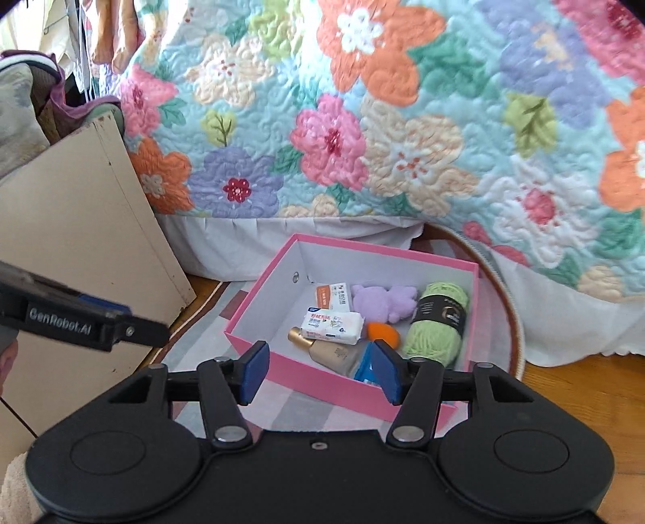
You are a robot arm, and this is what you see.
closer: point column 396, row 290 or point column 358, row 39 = point column 358, row 39
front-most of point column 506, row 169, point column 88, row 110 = point column 506, row 169
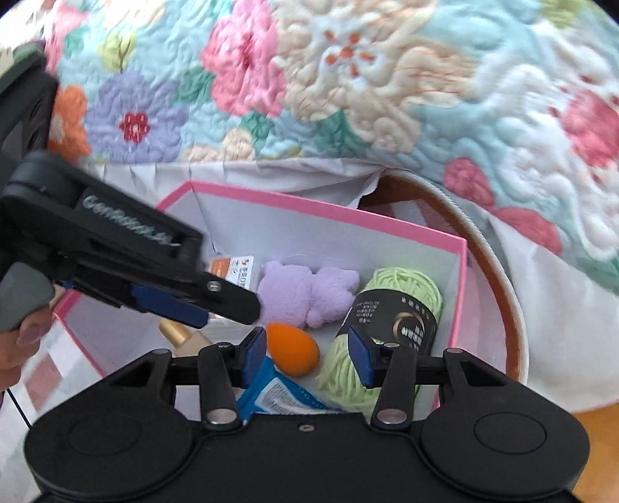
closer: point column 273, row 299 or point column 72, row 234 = point column 72, row 234
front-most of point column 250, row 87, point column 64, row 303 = point column 64, row 303
